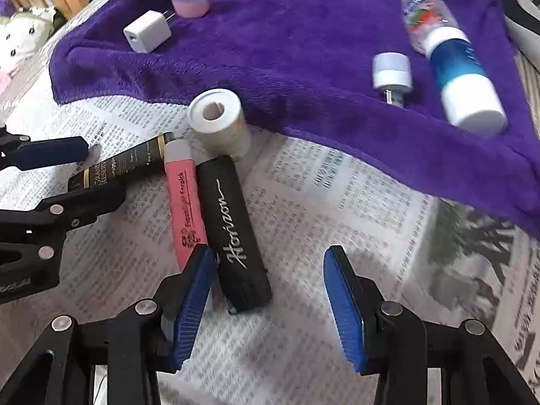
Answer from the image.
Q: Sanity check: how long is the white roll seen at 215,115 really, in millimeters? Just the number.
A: 36
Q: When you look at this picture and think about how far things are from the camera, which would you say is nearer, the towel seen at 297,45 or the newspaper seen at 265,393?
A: newspaper
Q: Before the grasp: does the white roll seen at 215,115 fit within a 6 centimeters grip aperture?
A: Yes.
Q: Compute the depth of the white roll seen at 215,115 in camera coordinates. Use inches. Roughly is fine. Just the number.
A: 6
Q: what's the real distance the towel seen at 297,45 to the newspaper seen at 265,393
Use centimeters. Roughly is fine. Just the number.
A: 21
